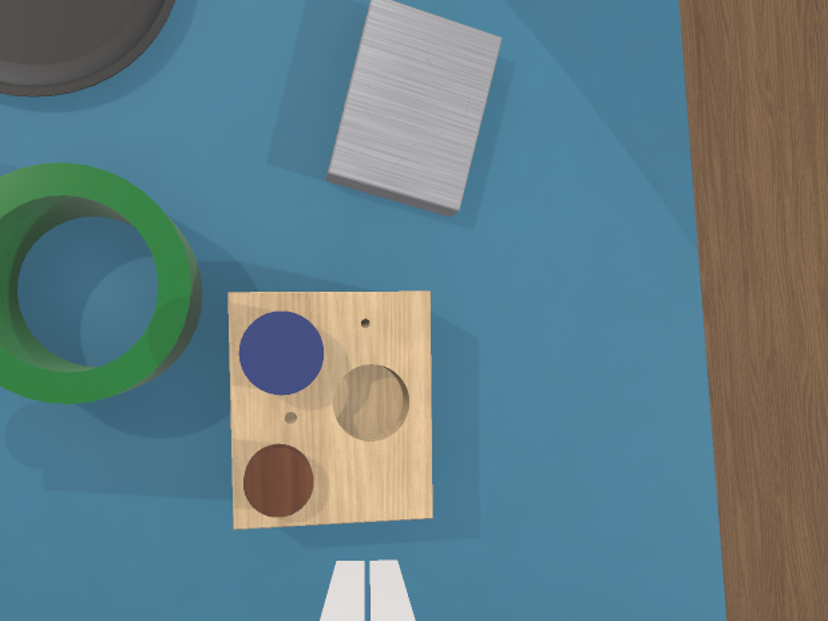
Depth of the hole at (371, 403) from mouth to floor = 1.5 centimetres
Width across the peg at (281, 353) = 3.6 centimetres
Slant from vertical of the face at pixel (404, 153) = 90°
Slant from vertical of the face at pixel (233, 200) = 90°
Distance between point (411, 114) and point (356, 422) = 15.8 centimetres
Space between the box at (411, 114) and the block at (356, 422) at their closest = 4.8 centimetres
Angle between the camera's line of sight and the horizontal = 77°
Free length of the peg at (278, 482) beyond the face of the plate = 1.1 centimetres
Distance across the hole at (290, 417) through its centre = 0.5 centimetres
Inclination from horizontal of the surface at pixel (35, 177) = 0°
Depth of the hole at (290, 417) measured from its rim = 1.1 centimetres
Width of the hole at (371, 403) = 3.6 centimetres
